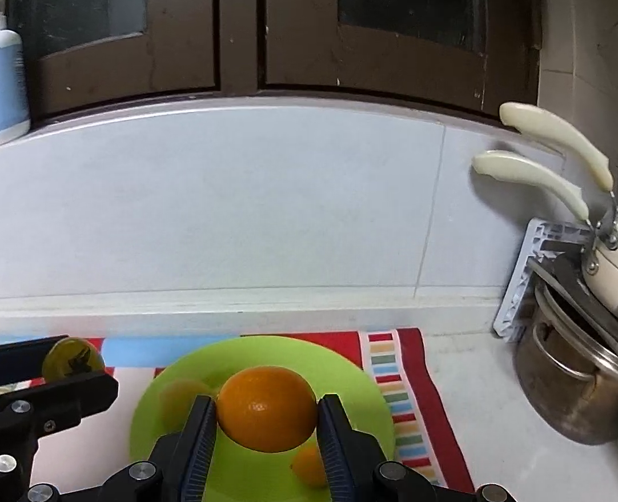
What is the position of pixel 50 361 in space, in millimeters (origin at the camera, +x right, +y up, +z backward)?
(-109, -43, -114)

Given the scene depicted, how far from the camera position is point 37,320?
1.056 ft

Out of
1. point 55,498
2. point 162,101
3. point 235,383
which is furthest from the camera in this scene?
point 162,101

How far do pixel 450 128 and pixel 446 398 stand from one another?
10.58 inches

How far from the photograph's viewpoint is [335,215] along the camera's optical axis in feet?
1.130

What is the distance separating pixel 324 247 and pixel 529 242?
23.4cm

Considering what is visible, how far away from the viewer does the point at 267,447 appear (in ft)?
0.341

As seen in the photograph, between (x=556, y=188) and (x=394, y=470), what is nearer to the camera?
(x=394, y=470)

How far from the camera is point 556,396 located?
27.2cm

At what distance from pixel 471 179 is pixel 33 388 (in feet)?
1.289

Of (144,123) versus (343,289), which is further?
(343,289)

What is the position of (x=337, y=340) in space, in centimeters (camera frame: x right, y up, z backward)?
(3.1, -9.3, -36.1)

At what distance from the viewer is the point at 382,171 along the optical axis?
0.330 metres

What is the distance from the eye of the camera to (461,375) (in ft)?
1.141

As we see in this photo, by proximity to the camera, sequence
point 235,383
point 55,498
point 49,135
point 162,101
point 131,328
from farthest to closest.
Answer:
point 131,328
point 162,101
point 49,135
point 235,383
point 55,498

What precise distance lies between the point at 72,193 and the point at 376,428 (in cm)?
35.7

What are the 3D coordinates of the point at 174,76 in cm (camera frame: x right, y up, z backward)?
(-13.3, 19.0, -32.0)

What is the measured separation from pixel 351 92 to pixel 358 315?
244 mm

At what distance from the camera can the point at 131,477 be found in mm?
62

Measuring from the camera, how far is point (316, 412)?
11.1 centimetres

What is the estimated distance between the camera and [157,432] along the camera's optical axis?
0.239 metres

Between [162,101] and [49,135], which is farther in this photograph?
[162,101]

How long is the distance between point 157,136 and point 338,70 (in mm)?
196
